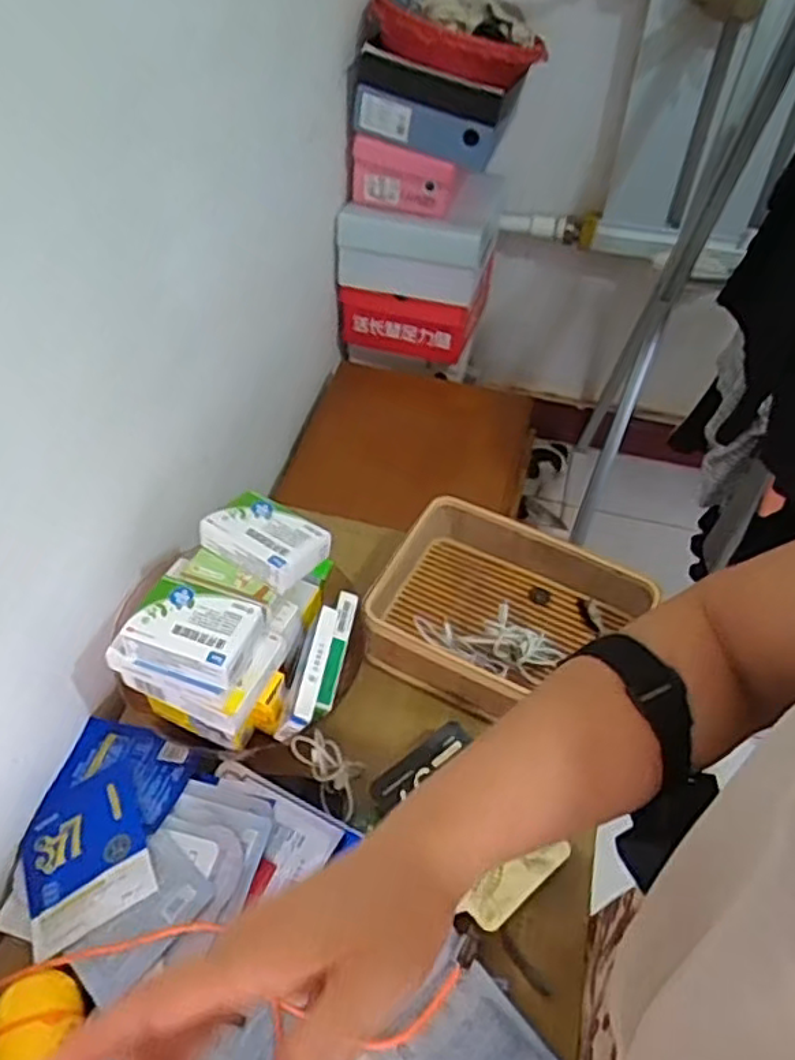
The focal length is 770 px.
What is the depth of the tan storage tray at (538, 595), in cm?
86.0
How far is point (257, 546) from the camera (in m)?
0.720
